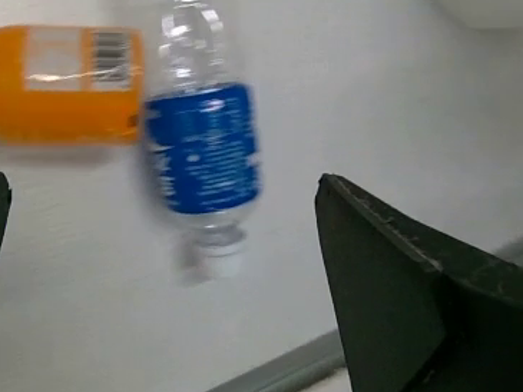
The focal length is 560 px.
Does the bottle at [26, 85] lie closer than 8 inches to the tips of the claw?
A. No
B. Yes
B.

